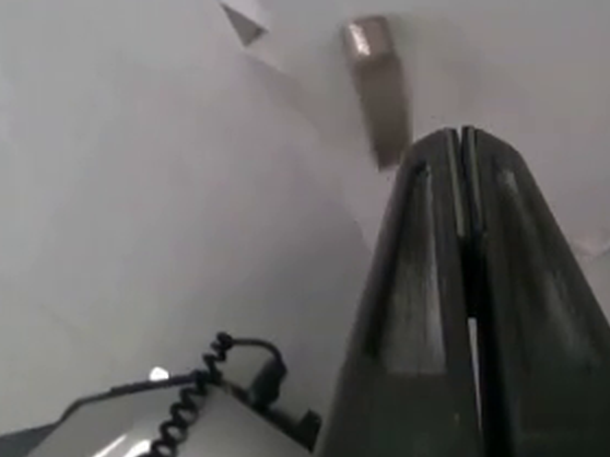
Point (x=116, y=211) and point (x=608, y=283): which is further from the camera? Reply in plain English.

Point (x=116, y=211) is deeper.

Depth estimate for point (x=254, y=245), please. In cm, please. Reply in plain English.

It's about 97.0 centimetres away.

From this vantage point, how far off is point (x=106, y=274)? In cm, please. Reply in plain English.

About 101.6 centimetres.

Determine whether point (x=36, y=40) is positioned at a distance of less than 220 centimetres from the camera. Yes or no?

yes

Checking: how far is point (x=51, y=31) from my camera right now? In cm, please. Reply in plain English.

Point (x=51, y=31) sits about 107.5 centimetres away.

the depth at point (x=75, y=33)? In cm, please. Reply in plain English.

Close to 106.6 centimetres.

Please determine how far apart point (x=608, y=283) and point (x=106, y=274) are. In cm, please. Reply in plain English.

Just about 66.8 centimetres.

